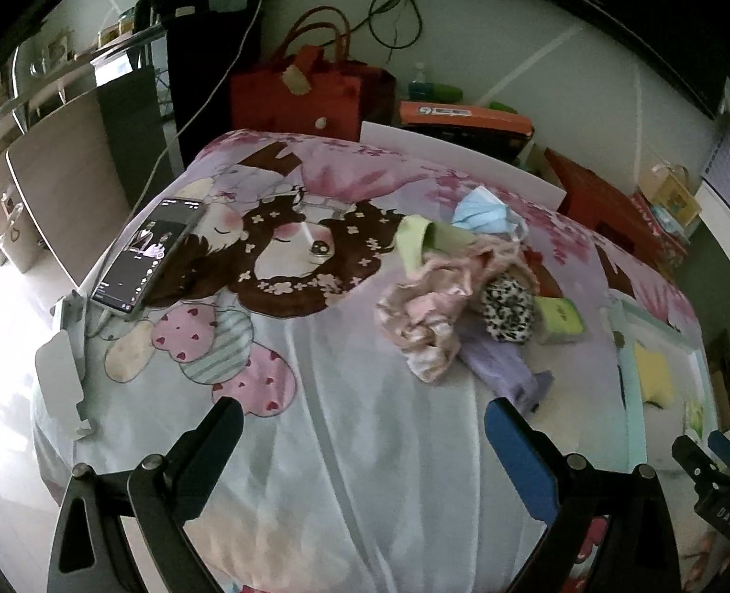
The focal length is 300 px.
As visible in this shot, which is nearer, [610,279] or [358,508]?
[358,508]

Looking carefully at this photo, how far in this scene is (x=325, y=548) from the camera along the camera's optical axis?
0.14 meters

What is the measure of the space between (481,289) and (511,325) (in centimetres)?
4.5

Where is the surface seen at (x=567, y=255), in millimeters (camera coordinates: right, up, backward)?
(303, 67, -365)

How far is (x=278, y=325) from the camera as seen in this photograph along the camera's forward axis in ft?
0.76

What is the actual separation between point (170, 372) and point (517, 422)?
0.23 meters

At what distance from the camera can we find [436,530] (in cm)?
14.8

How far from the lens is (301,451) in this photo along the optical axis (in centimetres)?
17.7

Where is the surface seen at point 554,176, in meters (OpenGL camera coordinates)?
(0.405, 0.267, -0.501)

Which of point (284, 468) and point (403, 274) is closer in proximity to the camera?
point (284, 468)

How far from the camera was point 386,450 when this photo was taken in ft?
0.60

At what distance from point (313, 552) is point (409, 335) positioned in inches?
6.62

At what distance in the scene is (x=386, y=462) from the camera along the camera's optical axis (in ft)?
0.58

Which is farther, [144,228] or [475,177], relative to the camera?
[475,177]

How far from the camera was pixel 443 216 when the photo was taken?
35.9 centimetres

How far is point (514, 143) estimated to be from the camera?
0.44 metres

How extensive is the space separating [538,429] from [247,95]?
0.70 metres

